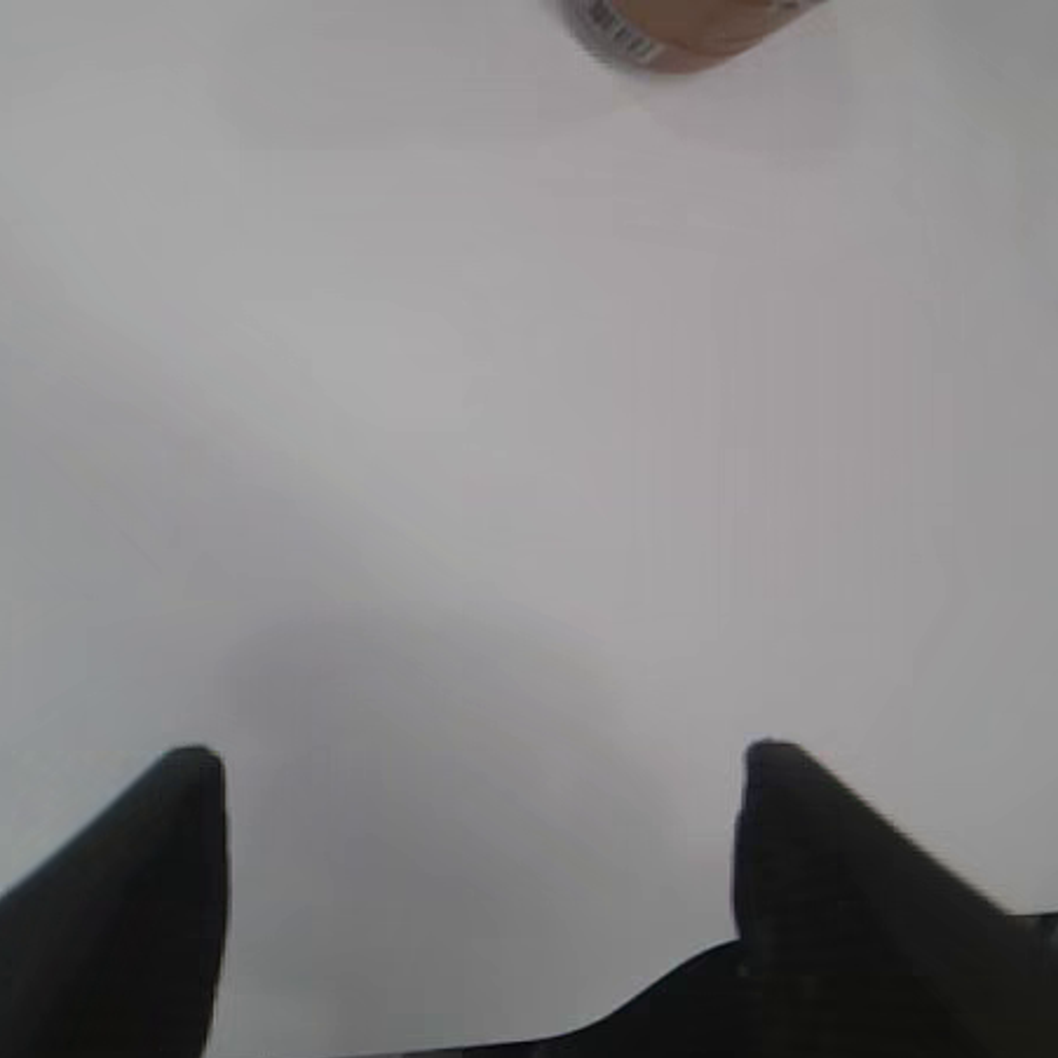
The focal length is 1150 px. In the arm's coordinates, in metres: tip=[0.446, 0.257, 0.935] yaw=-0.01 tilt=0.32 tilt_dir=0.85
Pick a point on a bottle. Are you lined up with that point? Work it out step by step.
Bottle: pixel (674, 36)
Where the gripper would land: (330, 564)
Offset right in the image: about 0.073 m
Offset up in the image: about 0.121 m
Image right, in the arm's axes = (cos(yaw), sin(yaw)) = (cos(-0.01), sin(-0.01)) = (1.000, -0.010)
Image up, in the arm's axes = (-sin(yaw), cos(yaw)) = (0.010, 1.000)
Move = offset right * image right + offset up * image up = 0.073 * (1.000, -0.010) + 0.121 * (0.010, 1.000) = (0.074, 0.120) m
Target = tip + move = (0.446, 0.257) + (0.074, 0.120) = (0.520, 0.377) m
Length of the move = sqrt(0.074^2 + 0.120^2) = 0.141 m
Lined up (within 0.02 m)? 0.141 >= 0.02, so no
